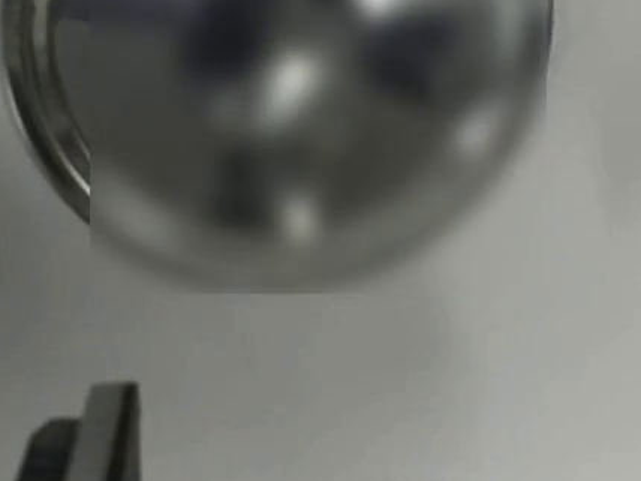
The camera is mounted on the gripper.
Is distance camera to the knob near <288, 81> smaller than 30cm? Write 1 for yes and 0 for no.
1
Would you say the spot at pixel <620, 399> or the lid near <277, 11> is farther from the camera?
The spot at pixel <620, 399>
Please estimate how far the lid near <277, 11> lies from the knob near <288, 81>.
1.3cm
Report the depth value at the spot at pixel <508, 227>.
23.2cm
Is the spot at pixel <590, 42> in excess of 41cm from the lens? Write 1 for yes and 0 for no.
0
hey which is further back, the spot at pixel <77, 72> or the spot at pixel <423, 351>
The spot at pixel <423, 351>
